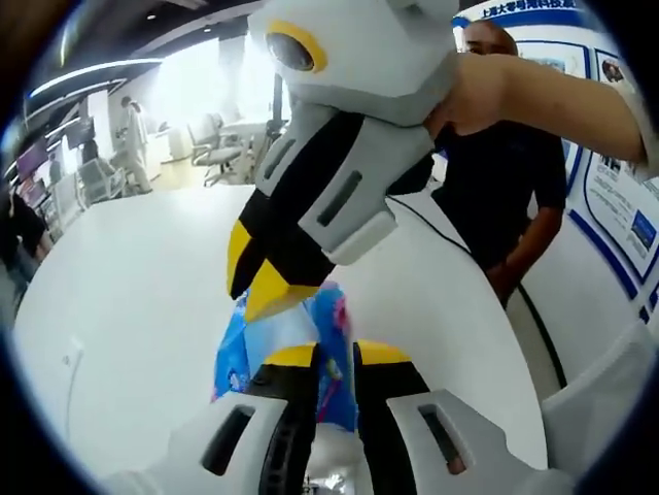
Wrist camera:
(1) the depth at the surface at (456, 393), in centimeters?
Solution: That's 14.1 centimeters.
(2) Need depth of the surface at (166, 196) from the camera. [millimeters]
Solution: The depth is 409 millimeters.
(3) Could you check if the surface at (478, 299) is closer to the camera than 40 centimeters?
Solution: yes
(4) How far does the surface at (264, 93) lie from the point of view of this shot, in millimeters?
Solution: Roughly 3246 millimeters.
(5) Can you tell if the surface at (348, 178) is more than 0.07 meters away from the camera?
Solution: yes
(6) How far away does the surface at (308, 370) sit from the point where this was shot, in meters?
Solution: 0.079 meters or so.
